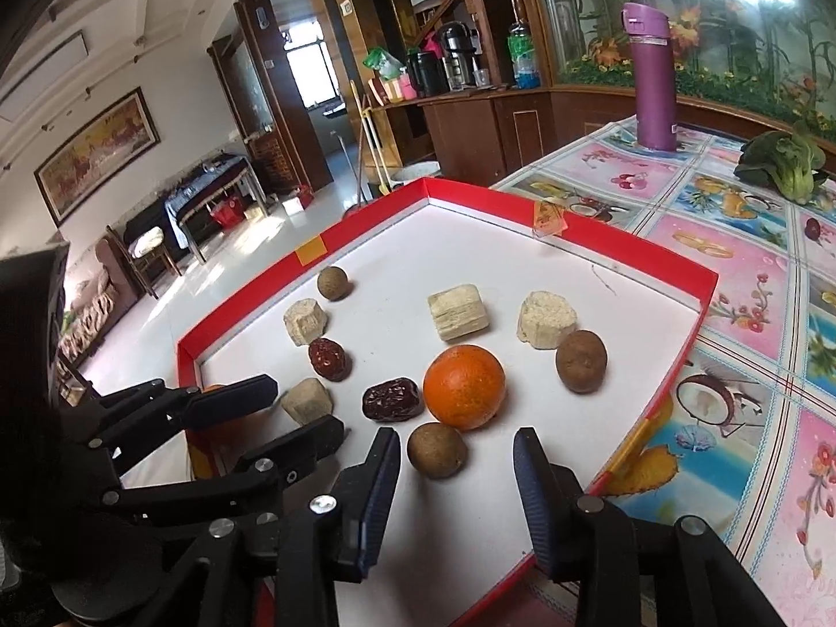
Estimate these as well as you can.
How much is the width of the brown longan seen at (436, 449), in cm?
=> 2.4 centimetres.
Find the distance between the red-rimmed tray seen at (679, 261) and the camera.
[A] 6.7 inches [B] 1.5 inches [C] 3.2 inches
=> A
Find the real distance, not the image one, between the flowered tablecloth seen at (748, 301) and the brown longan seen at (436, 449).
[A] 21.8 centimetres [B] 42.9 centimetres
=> A
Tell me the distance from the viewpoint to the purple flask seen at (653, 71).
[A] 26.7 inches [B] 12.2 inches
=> B
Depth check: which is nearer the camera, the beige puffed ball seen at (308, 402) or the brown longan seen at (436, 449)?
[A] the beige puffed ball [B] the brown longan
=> B
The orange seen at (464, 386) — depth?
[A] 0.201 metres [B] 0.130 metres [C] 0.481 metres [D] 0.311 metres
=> B
